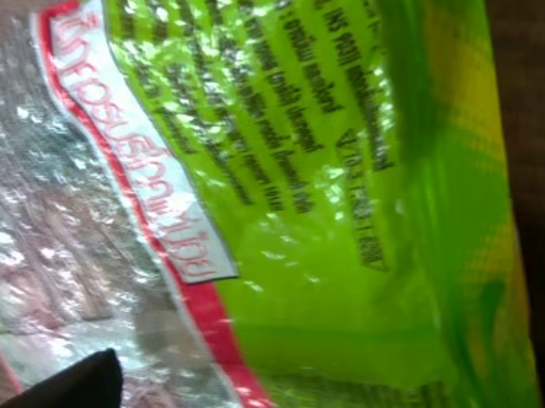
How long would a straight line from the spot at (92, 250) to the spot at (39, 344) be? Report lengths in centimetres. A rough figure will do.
Around 5 centimetres
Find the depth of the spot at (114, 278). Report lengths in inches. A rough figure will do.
Around 5 inches
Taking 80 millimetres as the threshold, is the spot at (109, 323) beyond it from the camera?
Yes
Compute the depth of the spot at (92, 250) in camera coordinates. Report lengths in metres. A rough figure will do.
Around 0.12 metres
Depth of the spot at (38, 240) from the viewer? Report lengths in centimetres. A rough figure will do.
Around 13 centimetres
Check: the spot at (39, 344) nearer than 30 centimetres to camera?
Yes
